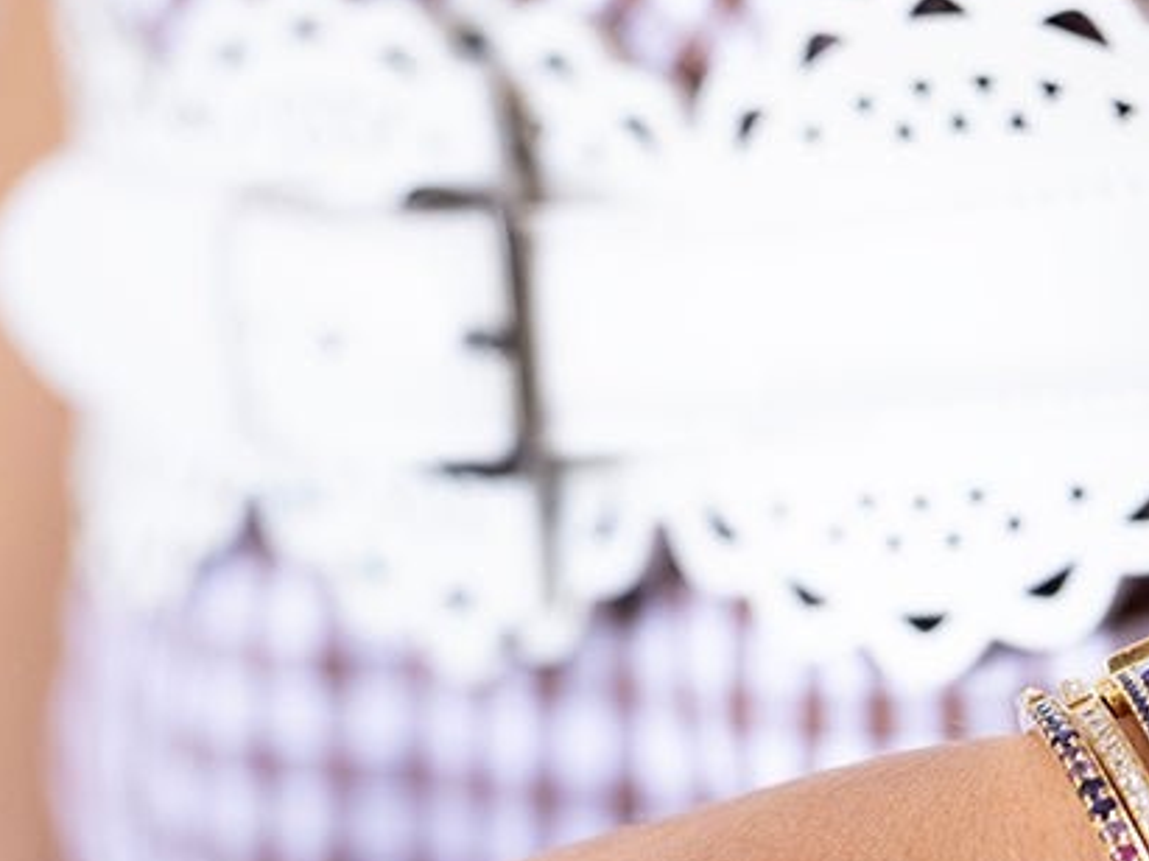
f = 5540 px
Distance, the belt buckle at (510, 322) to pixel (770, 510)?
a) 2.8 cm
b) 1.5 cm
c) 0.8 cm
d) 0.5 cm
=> a
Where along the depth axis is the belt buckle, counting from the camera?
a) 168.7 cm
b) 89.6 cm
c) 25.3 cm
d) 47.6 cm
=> d
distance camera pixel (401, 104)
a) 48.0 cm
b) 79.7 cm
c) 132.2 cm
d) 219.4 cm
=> a
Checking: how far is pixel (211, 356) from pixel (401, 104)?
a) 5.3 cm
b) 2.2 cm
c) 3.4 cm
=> c
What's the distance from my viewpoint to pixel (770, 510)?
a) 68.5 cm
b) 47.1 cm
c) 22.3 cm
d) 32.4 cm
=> b
